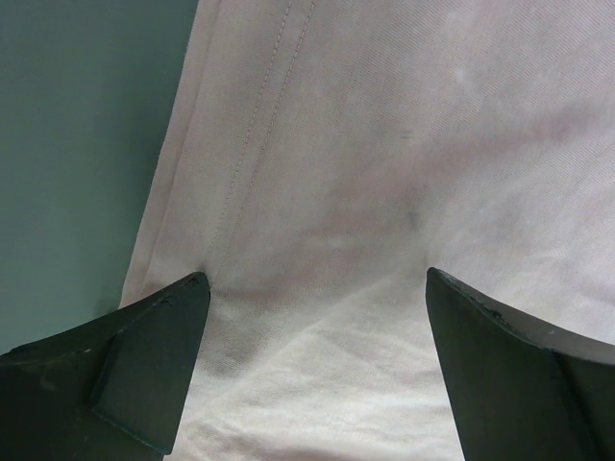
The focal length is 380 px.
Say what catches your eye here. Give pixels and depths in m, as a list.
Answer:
- pink cloth (384,144): 0.134 m

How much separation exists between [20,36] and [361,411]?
0.199 meters

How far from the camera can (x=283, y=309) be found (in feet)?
0.518

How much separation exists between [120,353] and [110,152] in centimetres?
7.8

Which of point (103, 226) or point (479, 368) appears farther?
point (103, 226)

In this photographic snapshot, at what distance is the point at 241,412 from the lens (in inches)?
6.99

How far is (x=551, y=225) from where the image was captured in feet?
0.488

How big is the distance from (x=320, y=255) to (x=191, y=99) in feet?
0.241

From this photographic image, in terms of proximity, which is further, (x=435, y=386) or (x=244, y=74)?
(x=435, y=386)

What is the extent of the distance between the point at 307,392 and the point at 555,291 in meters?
0.119

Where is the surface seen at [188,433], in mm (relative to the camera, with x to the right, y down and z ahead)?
(-60, 99, 181)

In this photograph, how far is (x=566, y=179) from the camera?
142 millimetres

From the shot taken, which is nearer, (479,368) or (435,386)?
(479,368)

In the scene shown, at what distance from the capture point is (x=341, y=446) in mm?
188

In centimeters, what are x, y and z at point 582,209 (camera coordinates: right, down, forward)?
(10.7, -0.8, 14.7)

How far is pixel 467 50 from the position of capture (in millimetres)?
123

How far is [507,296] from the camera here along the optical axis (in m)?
0.161

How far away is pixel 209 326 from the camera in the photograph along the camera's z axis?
159 millimetres
